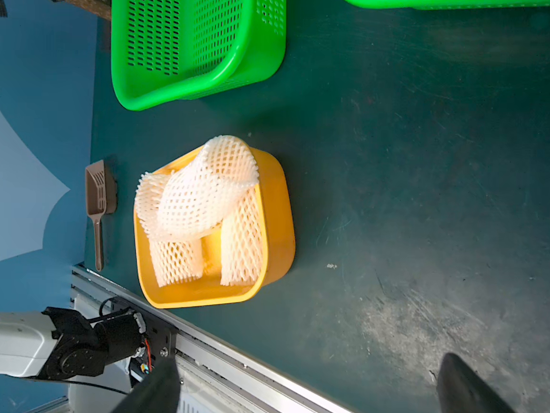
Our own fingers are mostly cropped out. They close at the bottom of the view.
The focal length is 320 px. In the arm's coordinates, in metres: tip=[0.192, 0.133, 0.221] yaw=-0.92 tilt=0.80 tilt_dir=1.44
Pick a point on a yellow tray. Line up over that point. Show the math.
Yellow tray: at (270, 195)
Where the gripper would land: (455, 277)
Gap right in the picture ~ -0.169 m
Gap up in the picture ~ 0.068 m
Picture right, in the arm's axes = (cos(yaw), sin(yaw)) = (cos(-0.92), sin(-0.92)) = (0.606, -0.796)
Picture up, in the arm's axes = (-sin(yaw), cos(yaw)) = (0.796, 0.606)
Move = gap right * picture right + gap up * picture up = -0.169 * (0.606, -0.796) + 0.068 * (0.796, 0.606) = (-0.048, 0.176) m
Goal = tip + move = (0.192, 0.133) + (-0.048, 0.176) = (0.144, 0.309) m
Length of the move = sqrt((-0.048)**2 + 0.176**2) = 0.182 m
Lined up before moving (within 0.02 m)? 0.182 >= 0.02, so no
